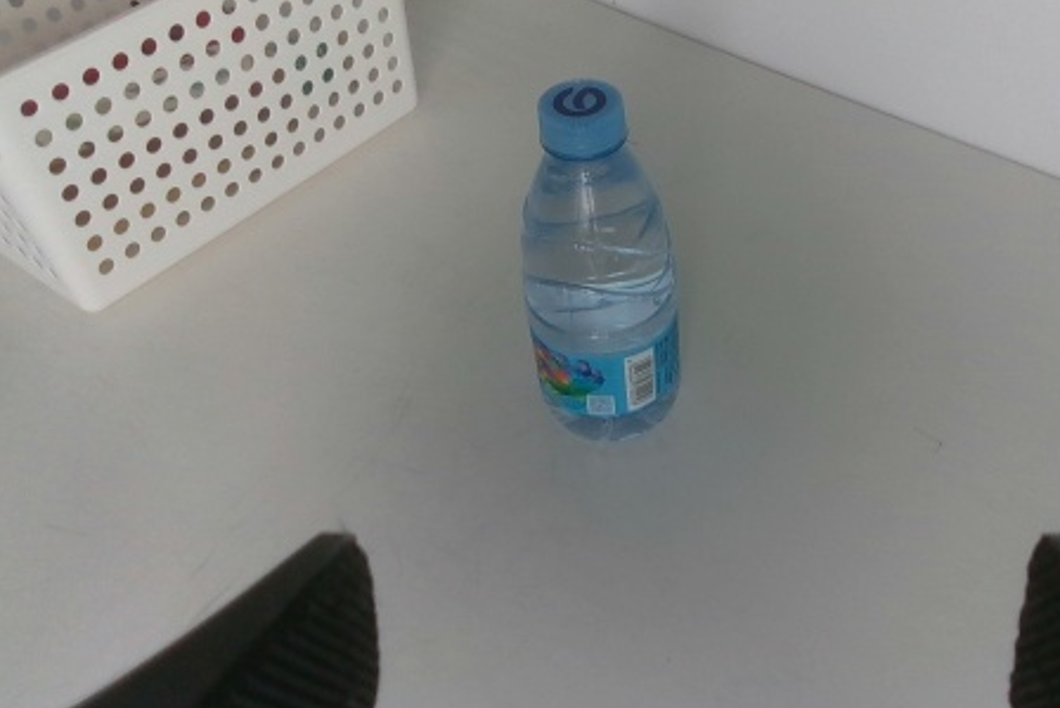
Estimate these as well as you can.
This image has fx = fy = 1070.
Grasp planning: width of the bottle? (in mm)
Answer:
60 mm
Distance of the bottle from the lens? (in mm)
Answer:
412 mm
